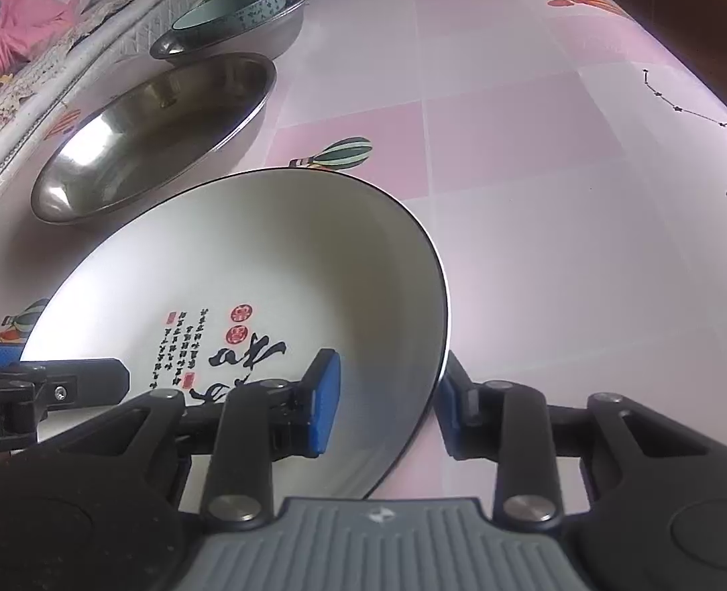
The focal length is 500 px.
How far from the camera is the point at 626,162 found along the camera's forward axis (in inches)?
8.36

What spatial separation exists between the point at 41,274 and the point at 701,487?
35.7 centimetres

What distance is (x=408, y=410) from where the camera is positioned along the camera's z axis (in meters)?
0.14

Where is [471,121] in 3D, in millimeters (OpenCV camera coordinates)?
(62, -99, 270)

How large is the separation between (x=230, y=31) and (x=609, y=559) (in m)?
0.44

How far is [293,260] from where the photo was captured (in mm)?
200

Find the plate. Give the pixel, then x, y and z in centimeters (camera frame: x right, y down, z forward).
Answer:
[254, 251], at (-4.6, -1.8, 20.8)

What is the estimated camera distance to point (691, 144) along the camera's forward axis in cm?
20.4

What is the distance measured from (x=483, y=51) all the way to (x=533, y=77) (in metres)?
0.06

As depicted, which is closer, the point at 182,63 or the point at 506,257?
the point at 506,257

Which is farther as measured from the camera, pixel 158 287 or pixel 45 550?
pixel 158 287

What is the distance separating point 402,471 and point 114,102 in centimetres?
35.9

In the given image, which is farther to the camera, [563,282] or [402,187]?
[402,187]

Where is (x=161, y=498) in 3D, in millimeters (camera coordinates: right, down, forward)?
(-26, 27, 58)

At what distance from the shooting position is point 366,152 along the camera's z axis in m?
0.28

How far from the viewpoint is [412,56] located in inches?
13.66

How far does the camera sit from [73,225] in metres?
0.25

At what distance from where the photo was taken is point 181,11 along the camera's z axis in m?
1.10
